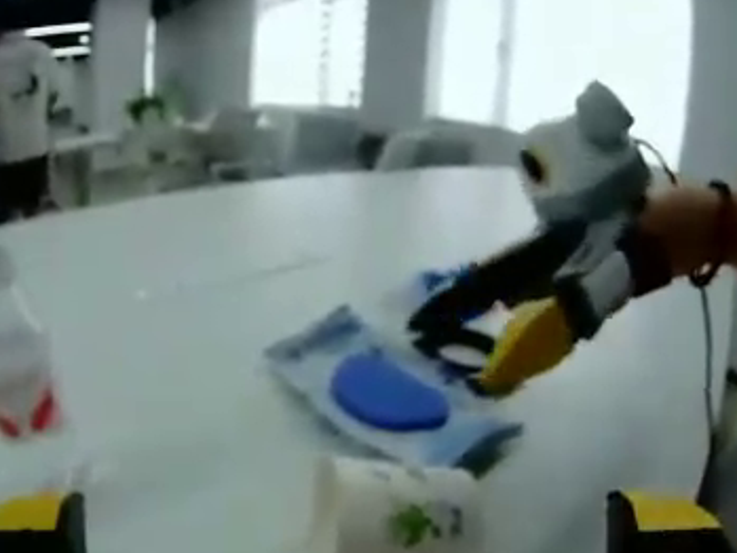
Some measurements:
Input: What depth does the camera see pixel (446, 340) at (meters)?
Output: 0.459 meters.
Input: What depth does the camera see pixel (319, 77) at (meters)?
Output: 3.590 meters.
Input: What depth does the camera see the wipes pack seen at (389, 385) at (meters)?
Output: 0.365 meters.
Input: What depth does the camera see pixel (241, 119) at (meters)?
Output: 2.802 meters.
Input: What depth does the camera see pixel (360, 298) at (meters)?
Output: 0.549 meters.
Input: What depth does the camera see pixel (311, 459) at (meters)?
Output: 0.293 meters.
